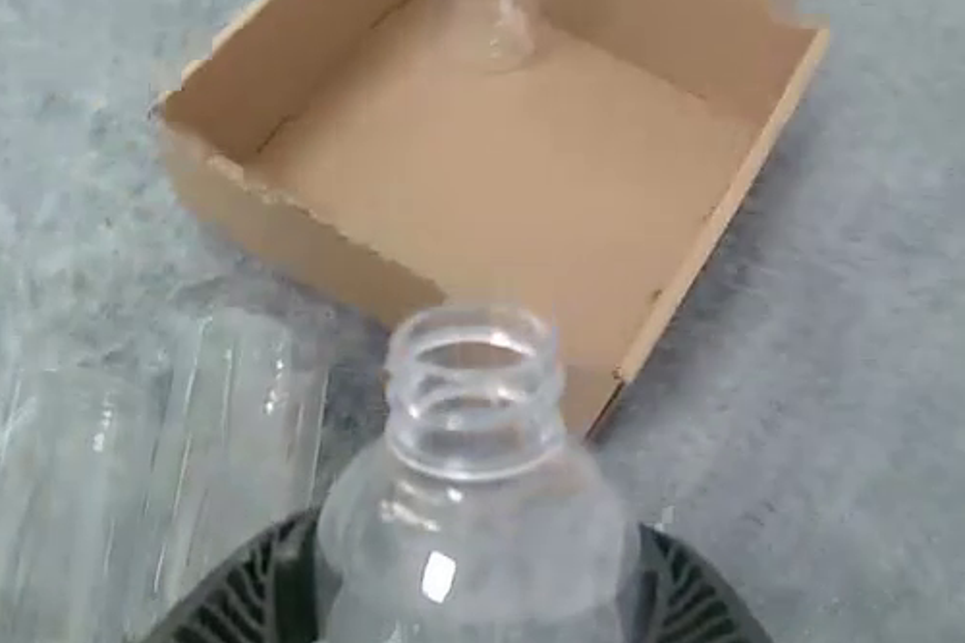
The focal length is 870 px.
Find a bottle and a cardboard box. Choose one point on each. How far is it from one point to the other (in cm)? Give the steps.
Bottle: pixel (479, 543), depth ≈ 10.9 cm
Cardboard box: pixel (568, 186), depth ≈ 32.7 cm
Difference across the image ≈ 10.4 cm
Depth difference = 32.7 - 10.9 = 21.8 cm
Distance = √(difference across the image² + depth difference²) = √(10.4² + 21.8²) = 24.2 cm
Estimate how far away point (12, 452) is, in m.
0.26
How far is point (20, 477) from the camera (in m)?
0.26
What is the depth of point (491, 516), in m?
0.11
